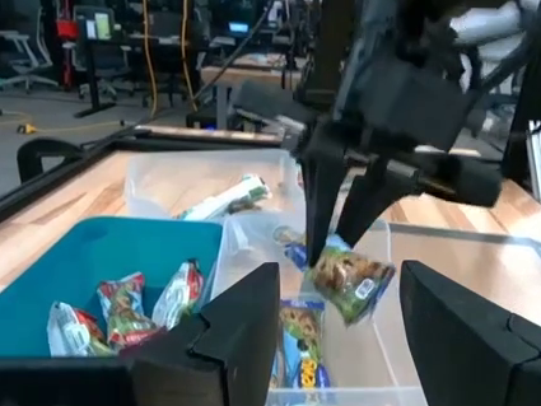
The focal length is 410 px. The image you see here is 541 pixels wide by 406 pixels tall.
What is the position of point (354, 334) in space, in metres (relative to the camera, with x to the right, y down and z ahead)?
(0.071, 0.110, 0.340)

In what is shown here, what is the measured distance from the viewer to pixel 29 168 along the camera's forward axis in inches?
26.08

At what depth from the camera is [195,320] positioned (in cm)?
7.3

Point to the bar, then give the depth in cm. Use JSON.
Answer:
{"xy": [350, 279], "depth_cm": 23.9}

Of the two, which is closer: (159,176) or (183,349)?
(183,349)

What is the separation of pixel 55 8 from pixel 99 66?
627mm

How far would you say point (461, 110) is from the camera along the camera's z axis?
0.665ft

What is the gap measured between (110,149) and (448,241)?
58.8 centimetres

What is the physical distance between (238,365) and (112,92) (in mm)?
4578

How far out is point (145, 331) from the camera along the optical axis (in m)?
0.277

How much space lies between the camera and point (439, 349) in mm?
79

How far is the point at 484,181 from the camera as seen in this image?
26.3 cm

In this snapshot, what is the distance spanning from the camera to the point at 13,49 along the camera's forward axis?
4.157 metres

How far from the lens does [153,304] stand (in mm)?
365

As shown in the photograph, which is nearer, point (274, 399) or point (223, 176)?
point (274, 399)

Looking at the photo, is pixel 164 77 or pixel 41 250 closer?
pixel 41 250

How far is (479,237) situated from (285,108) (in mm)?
379

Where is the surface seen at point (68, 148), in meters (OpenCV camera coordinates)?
(-0.309, -0.084, 0.661)
